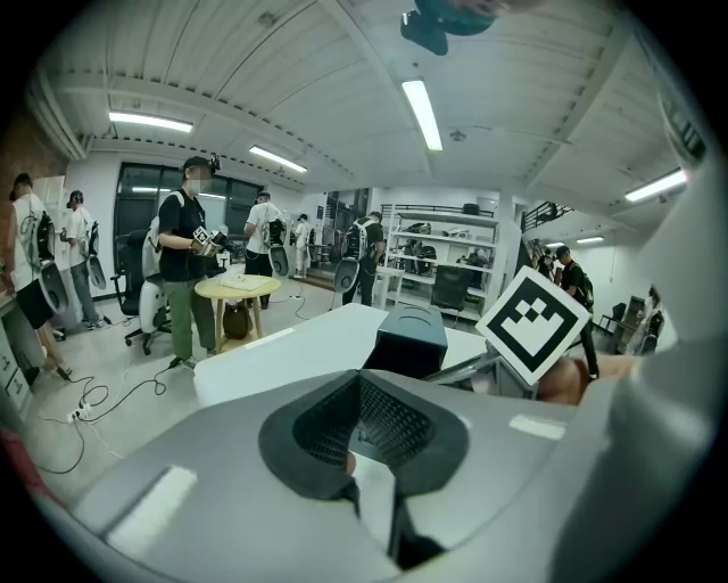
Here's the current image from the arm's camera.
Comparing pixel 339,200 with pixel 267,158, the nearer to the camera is pixel 267,158.
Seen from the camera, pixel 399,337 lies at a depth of 0.35 metres.
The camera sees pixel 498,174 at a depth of 2.41 metres.
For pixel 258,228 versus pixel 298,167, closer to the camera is pixel 258,228.
